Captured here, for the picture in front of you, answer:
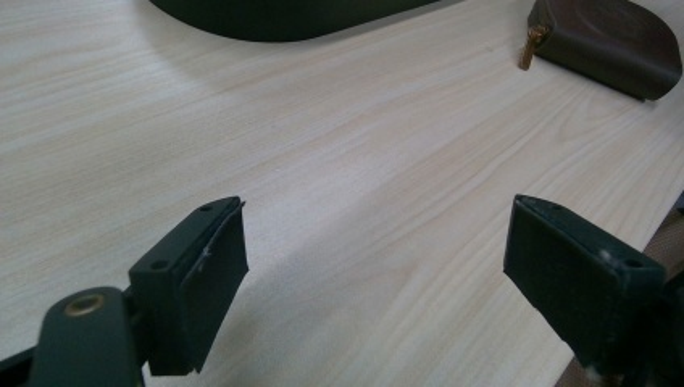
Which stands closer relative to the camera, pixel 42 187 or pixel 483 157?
pixel 42 187

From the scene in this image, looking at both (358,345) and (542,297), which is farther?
(358,345)

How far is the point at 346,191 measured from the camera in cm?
16.2

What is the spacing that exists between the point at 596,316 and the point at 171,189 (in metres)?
0.143

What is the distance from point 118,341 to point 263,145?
12.0cm

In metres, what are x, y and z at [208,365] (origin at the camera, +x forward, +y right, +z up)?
(0.116, -0.044, -0.057)

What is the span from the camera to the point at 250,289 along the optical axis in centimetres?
13.1

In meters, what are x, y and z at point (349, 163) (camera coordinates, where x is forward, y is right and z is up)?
(0.170, 0.003, 0.015)

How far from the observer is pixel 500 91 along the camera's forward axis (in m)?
0.227

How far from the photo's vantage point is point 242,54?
0.620 feet

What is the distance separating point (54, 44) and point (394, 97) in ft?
0.558

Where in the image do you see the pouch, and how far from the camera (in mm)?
(612,44), 241 mm

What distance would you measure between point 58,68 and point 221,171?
0.297 ft

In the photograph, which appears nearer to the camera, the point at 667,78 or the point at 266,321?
the point at 266,321

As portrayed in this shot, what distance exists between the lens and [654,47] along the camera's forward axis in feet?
0.824

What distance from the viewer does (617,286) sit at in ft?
0.205

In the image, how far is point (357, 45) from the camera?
0.705 feet

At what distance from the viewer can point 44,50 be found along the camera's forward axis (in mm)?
161
